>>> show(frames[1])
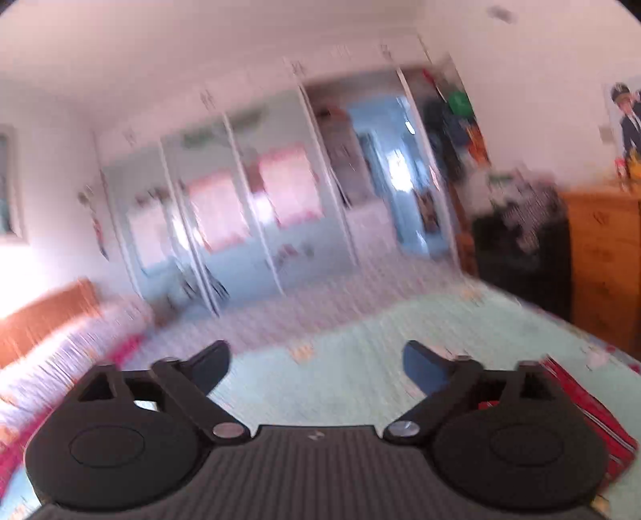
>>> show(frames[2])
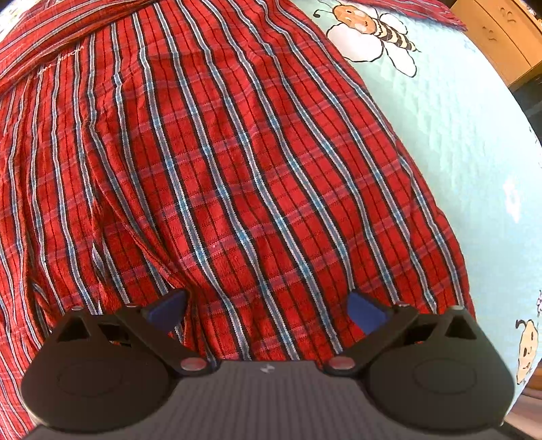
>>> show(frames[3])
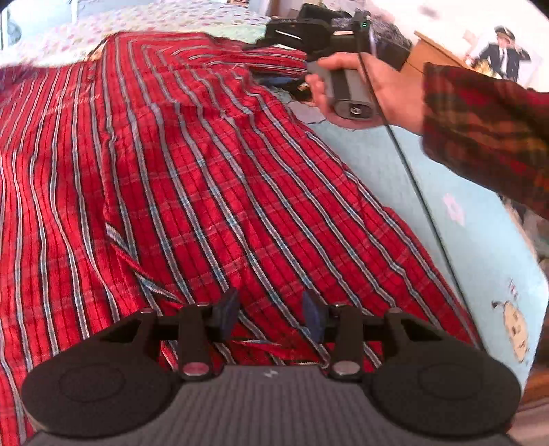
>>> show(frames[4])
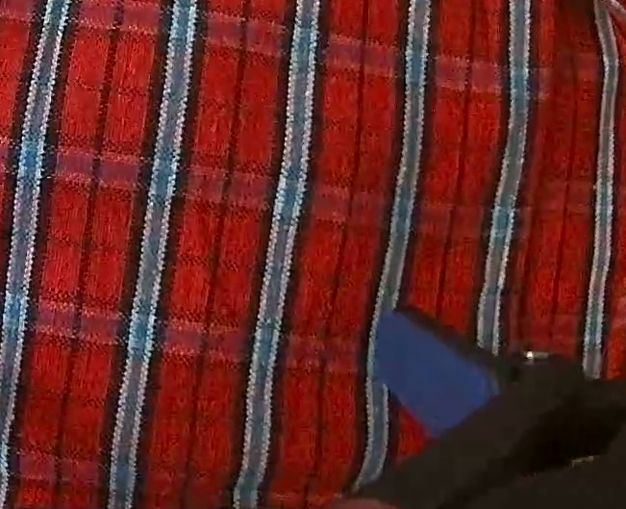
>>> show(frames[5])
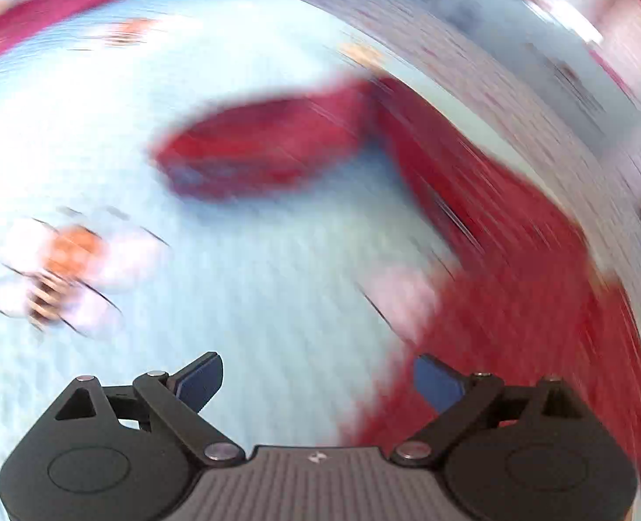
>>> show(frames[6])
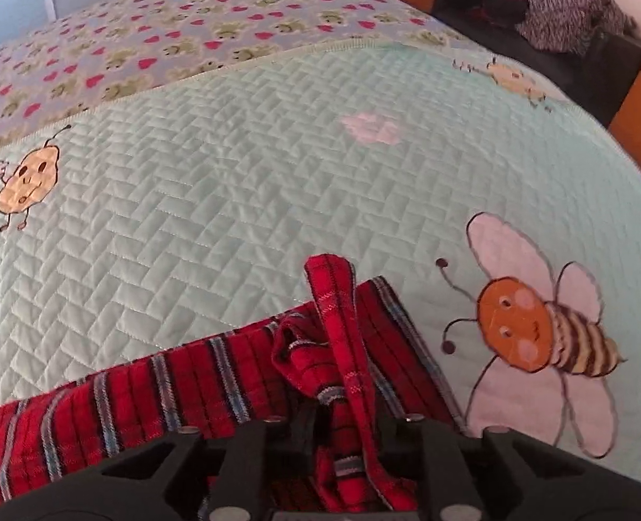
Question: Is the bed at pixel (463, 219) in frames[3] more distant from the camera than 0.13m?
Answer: Yes

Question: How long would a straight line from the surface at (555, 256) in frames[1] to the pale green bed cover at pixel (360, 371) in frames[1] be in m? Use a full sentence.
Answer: The Euclidean distance from the surface at (555, 256) in frames[1] to the pale green bed cover at pixel (360, 371) in frames[1] measures 1.01m.

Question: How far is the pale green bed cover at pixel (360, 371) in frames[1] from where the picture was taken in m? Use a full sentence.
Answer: The z-distance from the camera to the pale green bed cover at pixel (360, 371) in frames[1] is 0.71m.

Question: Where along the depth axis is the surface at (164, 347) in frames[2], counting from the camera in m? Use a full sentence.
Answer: From the lens, the surface at (164, 347) in frames[2] is about 0.07m away.

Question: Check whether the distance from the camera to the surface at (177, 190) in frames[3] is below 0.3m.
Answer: Yes

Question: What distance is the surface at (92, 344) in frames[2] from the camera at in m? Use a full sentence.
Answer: The range from the camera to the surface at (92, 344) in frames[2] is 0.06m.

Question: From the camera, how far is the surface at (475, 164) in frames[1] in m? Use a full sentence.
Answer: The surface at (475, 164) in frames[1] is at a depth of 2.05m.

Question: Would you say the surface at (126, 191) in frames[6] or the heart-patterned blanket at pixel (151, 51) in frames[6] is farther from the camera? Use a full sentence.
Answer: Checking the surface at (126, 191) in frames[6] against the heart-patterned blanket at pixel (151, 51) in frames[6], the farther from the camera turns out to be the heart-patterned blanket at pixel (151, 51) in frames[6].

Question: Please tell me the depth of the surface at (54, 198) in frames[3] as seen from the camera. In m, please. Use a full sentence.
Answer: Along the camera's viewing axis, the surface at (54, 198) in frames[3] is 0.15m out.

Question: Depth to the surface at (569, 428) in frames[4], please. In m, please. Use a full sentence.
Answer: The surface at (569, 428) in frames[4] is at a depth of 0.09m.

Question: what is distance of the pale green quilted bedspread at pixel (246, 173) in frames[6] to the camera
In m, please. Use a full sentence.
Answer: The pale green quilted bedspread at pixel (246, 173) in frames[6] is at a depth of 0.28m.

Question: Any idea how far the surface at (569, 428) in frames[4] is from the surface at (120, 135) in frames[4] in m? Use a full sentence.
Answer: From the surface at (569, 428) in frames[4] to the surface at (120, 135) in frames[4] it is 0.10m.

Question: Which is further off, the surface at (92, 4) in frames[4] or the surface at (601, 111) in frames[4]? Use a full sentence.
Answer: In terms of distance to the camera, between the surface at (92, 4) in frames[4] and the surface at (601, 111) in frames[4] the larger belongs to the surface at (601, 111) in frames[4].

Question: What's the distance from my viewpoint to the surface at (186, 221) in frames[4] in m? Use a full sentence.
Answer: The z-distance from the camera to the surface at (186, 221) in frames[4] is 0.14m.

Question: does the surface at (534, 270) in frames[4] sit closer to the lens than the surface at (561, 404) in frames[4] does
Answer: No

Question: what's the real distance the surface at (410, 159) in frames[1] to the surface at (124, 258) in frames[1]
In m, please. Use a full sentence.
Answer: The distance separating the surface at (410, 159) in frames[1] and the surface at (124, 258) in frames[1] is roughly 2.73m.

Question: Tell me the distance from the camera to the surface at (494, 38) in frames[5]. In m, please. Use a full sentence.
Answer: The photo places the surface at (494, 38) in frames[5] at a depth of 1.42m.

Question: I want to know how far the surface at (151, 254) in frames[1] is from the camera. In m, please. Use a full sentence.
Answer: The surface at (151, 254) in frames[1] lies at roughly 2.34m from the camera.

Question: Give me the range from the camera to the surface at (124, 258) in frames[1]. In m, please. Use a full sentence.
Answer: Judging by eye, the surface at (124, 258) in frames[1] is 2.24m from the camera.

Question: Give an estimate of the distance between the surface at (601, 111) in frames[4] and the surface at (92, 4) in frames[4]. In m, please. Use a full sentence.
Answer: The distance of the surface at (601, 111) in frames[4] from the surface at (92, 4) in frames[4] is about 0.12m.

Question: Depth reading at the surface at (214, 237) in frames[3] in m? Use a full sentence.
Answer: The z-distance from the camera to the surface at (214, 237) in frames[3] is 0.17m.

